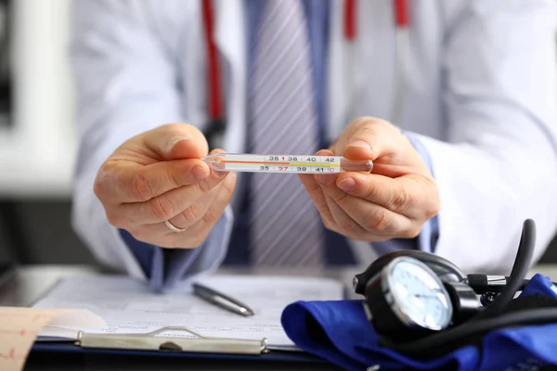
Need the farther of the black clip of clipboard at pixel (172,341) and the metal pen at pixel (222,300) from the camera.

The metal pen

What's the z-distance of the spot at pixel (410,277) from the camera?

54.7 centimetres

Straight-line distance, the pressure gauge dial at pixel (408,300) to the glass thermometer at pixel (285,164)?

14.8 centimetres

